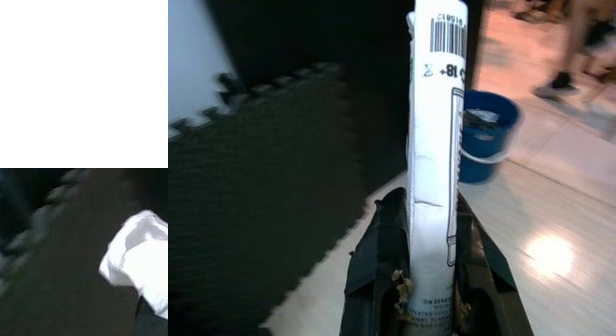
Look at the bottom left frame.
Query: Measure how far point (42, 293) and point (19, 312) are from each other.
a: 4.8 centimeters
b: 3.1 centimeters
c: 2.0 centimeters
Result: a
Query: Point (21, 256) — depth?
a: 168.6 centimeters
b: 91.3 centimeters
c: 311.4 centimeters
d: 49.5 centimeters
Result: d
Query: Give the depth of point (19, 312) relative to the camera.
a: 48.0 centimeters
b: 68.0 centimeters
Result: a
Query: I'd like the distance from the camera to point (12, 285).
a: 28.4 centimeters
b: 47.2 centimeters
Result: b
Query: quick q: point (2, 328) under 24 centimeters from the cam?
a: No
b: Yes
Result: a
